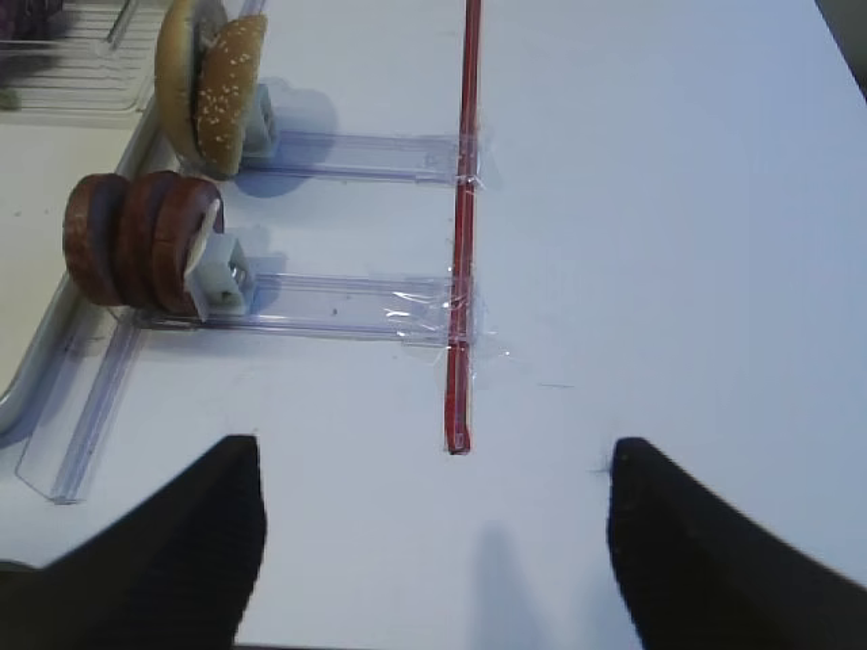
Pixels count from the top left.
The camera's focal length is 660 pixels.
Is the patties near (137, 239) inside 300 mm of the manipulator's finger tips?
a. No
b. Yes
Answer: b.
